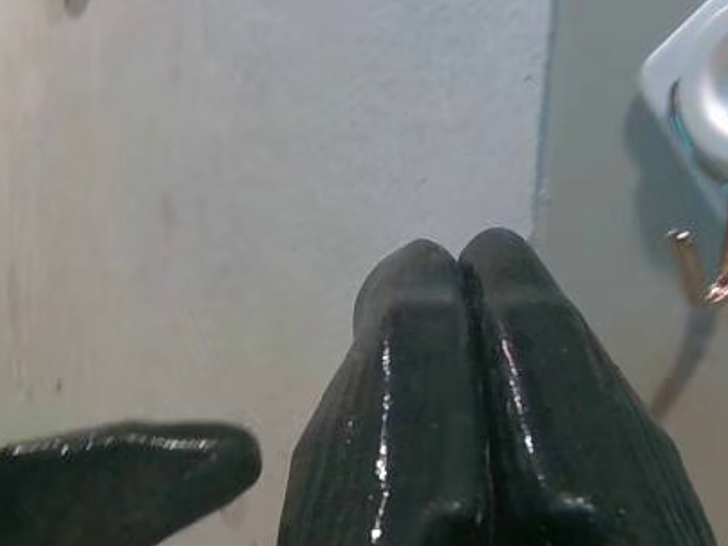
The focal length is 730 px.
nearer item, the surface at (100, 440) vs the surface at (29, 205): the surface at (100, 440)
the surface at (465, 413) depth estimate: 6.4 cm
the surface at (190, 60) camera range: 33.2 cm
